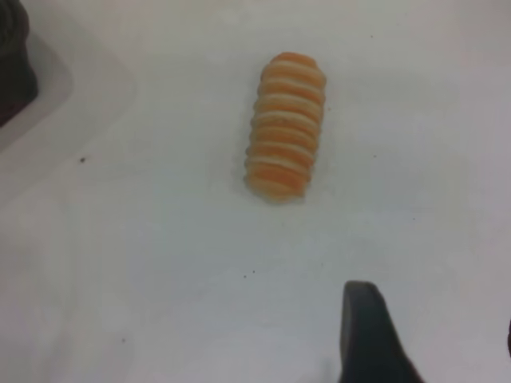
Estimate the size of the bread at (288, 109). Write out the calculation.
Real size ≈ 14.3 cm
Edge pixels: (273, 201), (298, 53)
Size in the image = √((298 - 273)² + (201 - 53)²) = 150 px
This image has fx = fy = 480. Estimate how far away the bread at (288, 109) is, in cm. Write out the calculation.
Depth = focal length × real size / size in the image = 480 × 14.3 / 150 = 45.8 cm
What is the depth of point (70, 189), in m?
0.453
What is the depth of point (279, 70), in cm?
44.5
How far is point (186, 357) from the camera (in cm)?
39.4
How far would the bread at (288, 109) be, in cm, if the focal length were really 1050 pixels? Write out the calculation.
Depth = focal length × real size / size in the image = 1050 × 14.3 / 150 = 100.1 cm
